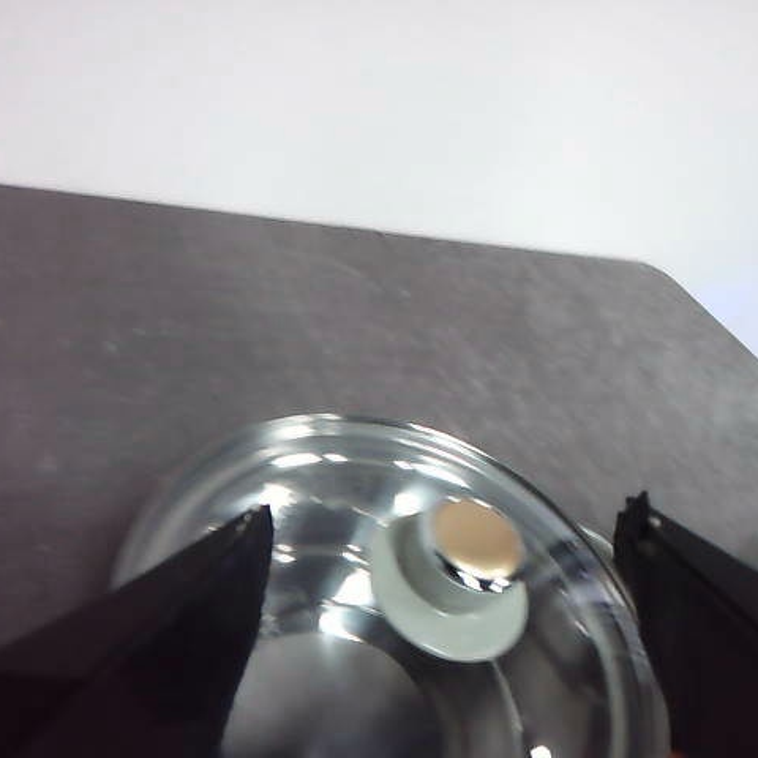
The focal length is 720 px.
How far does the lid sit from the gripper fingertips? roughly 158 millimeters
